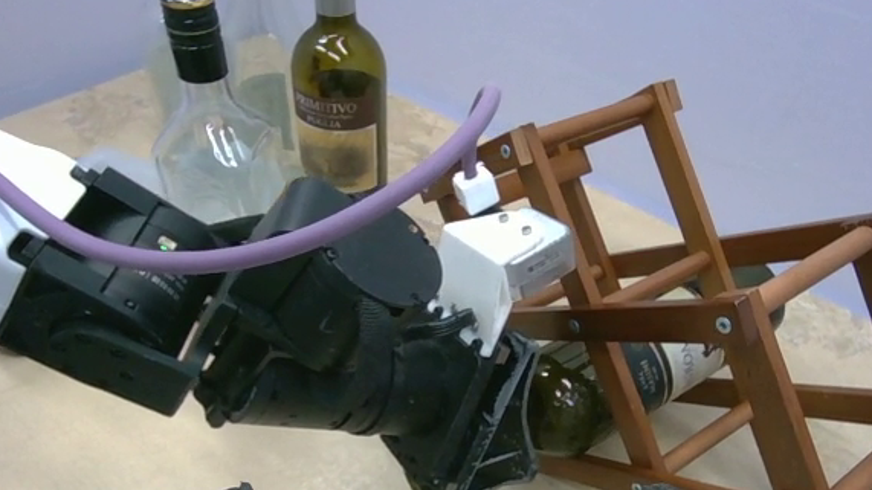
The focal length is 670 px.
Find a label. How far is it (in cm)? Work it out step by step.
Position in the image: (336, 121)
Edges: (297, 135), (377, 135)
Span in the image = 377 - 297 = 80 px
Real span ≈ 6.5 cm
Distance from the camera = focal length × real span / span in the image = 670 × 6.5 / 80 = 54.4 cm
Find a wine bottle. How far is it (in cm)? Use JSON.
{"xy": [216, 151], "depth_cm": 40.5}
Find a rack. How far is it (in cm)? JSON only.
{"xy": [535, 159], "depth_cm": 35.9}
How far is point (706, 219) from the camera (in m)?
0.423
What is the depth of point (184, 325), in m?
0.262
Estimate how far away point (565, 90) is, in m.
0.726
